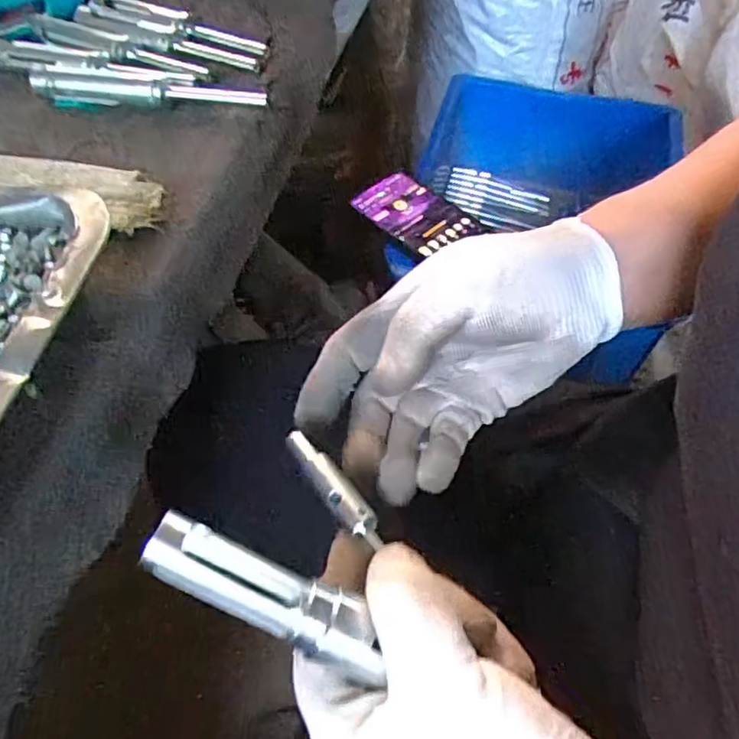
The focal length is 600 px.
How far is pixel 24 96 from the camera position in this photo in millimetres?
342

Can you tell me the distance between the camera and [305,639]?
185mm

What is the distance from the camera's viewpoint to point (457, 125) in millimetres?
760

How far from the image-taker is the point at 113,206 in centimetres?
28.2

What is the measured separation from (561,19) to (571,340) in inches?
31.36

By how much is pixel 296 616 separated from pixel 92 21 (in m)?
0.379

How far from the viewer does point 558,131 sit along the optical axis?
2.446 feet

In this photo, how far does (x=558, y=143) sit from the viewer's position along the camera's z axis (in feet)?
2.476

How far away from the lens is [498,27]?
2.830ft

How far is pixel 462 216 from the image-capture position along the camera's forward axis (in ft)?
1.805

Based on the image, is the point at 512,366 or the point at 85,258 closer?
the point at 85,258

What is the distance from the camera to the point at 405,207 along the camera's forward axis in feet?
1.814

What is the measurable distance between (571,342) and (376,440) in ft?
0.309

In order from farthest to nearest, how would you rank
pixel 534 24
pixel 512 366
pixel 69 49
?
pixel 534 24 → pixel 69 49 → pixel 512 366

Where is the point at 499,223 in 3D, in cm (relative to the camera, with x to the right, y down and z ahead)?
(17.0, -19.1, 79.0)

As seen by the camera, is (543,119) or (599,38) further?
(599,38)

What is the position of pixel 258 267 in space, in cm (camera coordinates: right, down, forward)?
(-5.8, -5.3, 31.5)

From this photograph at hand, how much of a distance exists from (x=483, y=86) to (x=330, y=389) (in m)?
0.596

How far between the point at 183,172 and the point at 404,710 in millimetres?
260

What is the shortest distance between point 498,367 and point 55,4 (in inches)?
14.16

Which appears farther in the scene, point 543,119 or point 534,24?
point 534,24

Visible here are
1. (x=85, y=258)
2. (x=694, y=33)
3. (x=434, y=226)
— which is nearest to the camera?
(x=85, y=258)

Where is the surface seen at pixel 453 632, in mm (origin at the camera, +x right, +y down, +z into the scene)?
(24, 77, 176)
